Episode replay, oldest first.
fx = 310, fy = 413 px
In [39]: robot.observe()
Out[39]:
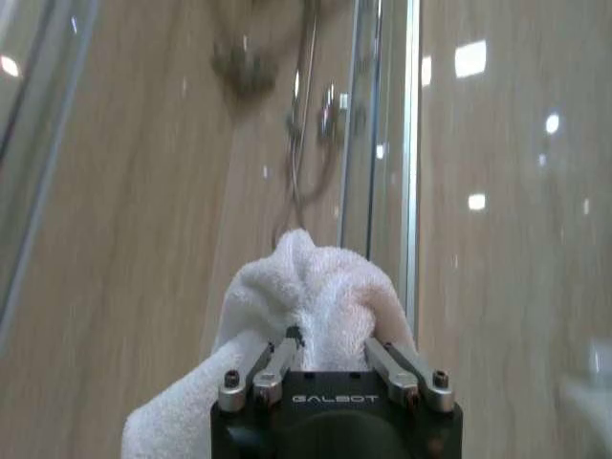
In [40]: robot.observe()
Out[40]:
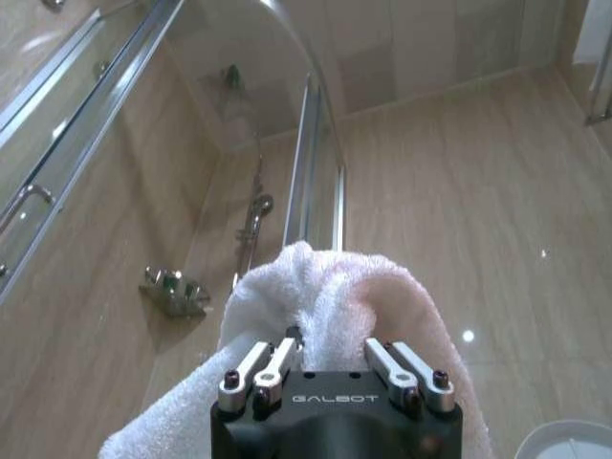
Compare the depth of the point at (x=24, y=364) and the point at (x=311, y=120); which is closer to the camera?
Between the point at (x=24, y=364) and the point at (x=311, y=120), the one that comes first in depth is the point at (x=24, y=364).
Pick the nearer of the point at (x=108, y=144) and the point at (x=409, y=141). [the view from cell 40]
Looking at the point at (x=108, y=144) and the point at (x=409, y=141), the camera sits closer to the point at (x=108, y=144).
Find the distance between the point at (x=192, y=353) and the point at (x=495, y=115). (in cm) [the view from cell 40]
The distance separating the point at (x=192, y=353) and the point at (x=495, y=115) is roughly 165.4 cm.
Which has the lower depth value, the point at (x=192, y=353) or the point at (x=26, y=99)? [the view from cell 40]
Comparing how far the point at (x=192, y=353) and the point at (x=26, y=99) are from the camera, the nearer is the point at (x=26, y=99).
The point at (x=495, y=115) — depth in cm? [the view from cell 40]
The camera depth at the point at (x=495, y=115) is 151.7 cm.
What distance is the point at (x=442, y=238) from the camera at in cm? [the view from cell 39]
In camera coordinates, the point at (x=442, y=238) has a depth of 47.9 cm.
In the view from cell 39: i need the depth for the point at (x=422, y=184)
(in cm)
The point at (x=422, y=184) lies at roughly 50.4 cm from the camera.
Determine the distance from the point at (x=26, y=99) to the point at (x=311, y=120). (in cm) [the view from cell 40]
The segment joining the point at (x=26, y=99) and the point at (x=311, y=120) has a length of 96.1 cm.
